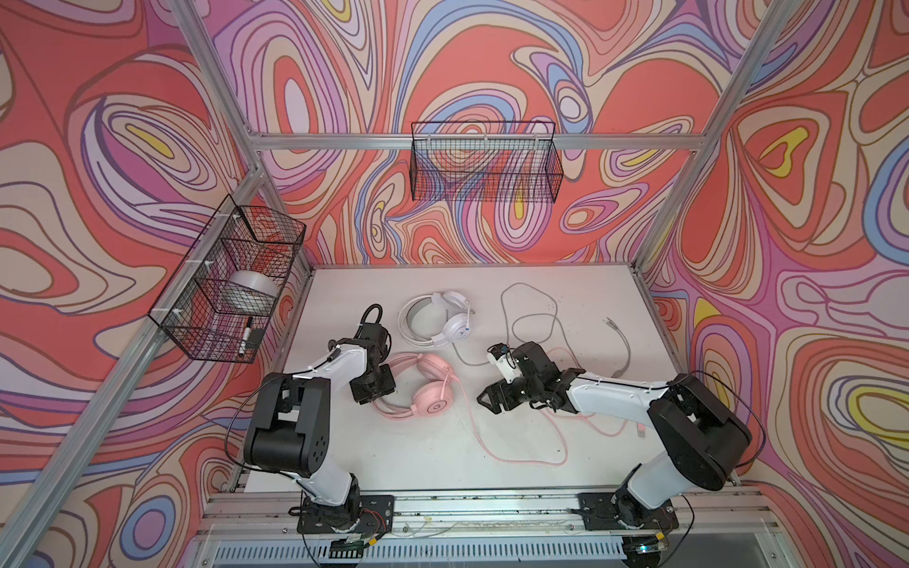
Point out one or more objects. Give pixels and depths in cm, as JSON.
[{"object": "aluminium front rail", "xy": [530, 515], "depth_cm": 75.4}, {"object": "white tape roll", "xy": [245, 292], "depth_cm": 71.1}]
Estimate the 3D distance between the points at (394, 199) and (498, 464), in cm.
80.5
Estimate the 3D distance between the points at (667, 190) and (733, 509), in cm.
86.0
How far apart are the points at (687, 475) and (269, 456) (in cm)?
56.8
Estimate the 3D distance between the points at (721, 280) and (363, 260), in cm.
109.0
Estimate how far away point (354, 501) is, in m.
0.66
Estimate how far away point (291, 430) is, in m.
0.47
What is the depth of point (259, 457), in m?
0.46
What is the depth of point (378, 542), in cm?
71.2
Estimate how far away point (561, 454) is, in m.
0.83
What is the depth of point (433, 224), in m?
1.16
